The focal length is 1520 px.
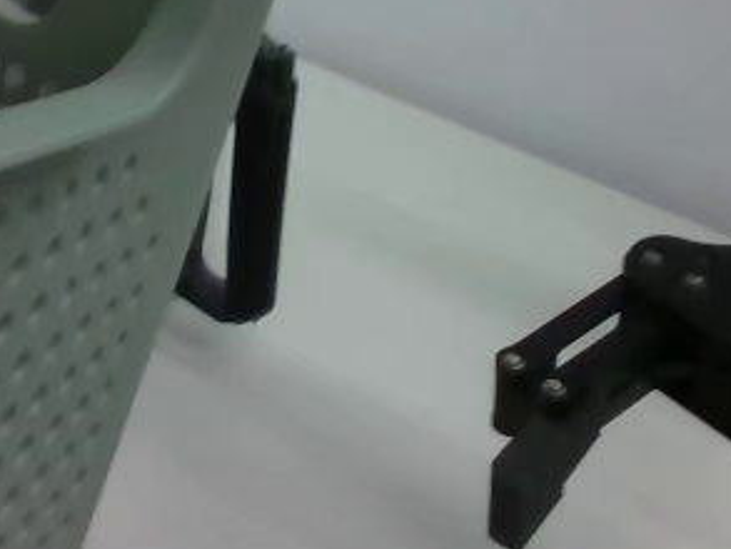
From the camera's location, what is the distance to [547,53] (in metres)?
0.856

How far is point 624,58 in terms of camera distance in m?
0.846

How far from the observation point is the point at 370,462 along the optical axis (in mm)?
476

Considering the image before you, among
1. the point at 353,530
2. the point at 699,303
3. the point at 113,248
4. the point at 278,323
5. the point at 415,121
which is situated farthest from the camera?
the point at 415,121

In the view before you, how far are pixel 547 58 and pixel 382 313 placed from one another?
0.320m

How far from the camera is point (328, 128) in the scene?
778mm

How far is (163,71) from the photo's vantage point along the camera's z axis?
22.6cm

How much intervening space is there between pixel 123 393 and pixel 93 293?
0.144 feet

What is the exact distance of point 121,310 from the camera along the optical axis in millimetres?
272

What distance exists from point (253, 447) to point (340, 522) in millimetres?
38

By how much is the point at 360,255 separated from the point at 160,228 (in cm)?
35.9

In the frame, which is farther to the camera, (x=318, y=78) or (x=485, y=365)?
(x=318, y=78)

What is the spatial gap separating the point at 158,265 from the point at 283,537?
16.0 centimetres

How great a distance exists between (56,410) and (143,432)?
184 mm

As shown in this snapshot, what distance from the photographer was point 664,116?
850 mm

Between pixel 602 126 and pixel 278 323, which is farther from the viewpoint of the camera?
pixel 602 126

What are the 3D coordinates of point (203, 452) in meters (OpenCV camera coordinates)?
(-0.048, 0.052, 0.448)

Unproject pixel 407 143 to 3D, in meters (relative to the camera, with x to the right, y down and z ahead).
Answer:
(0.022, -0.068, 0.794)

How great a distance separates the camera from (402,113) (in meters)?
0.848

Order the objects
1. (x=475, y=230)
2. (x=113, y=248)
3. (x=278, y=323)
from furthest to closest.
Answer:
(x=475, y=230) > (x=278, y=323) > (x=113, y=248)

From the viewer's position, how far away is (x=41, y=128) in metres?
0.199

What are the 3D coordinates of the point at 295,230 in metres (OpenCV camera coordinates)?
(-0.029, -0.018, 0.631)

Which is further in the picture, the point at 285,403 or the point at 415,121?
the point at 415,121
